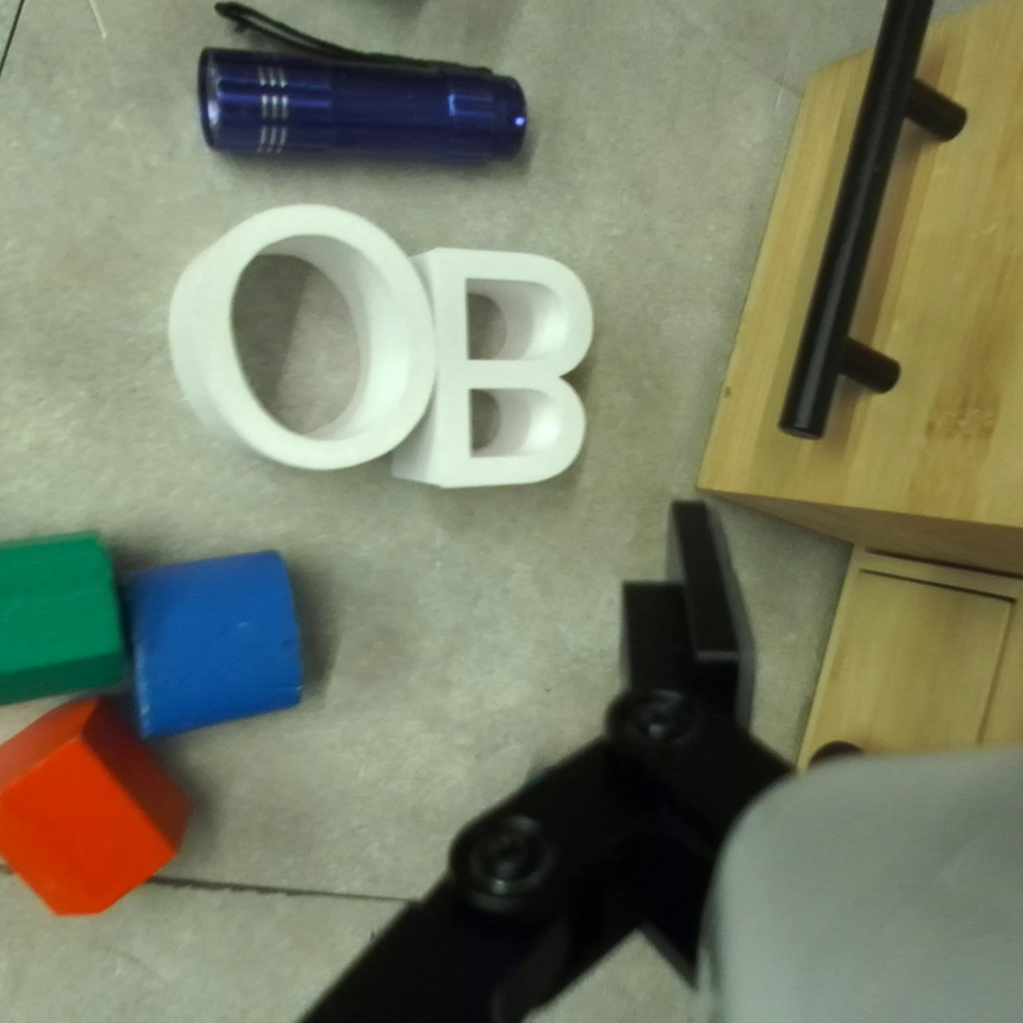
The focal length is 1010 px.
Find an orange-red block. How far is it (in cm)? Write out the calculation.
Position in the image: (71, 800)
Edges: (14, 736), (143, 880)
Size in pixels = √((143 − 14)² + (880 − 736)²) = 193 px
Physical size ≈ 4.9 cm
Depth = focal length × physical size / size in pixels = 1010 × 4.9 / 193 = 25.6 cm
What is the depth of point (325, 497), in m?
0.299
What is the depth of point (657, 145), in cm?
34.2
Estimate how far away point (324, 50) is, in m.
0.283
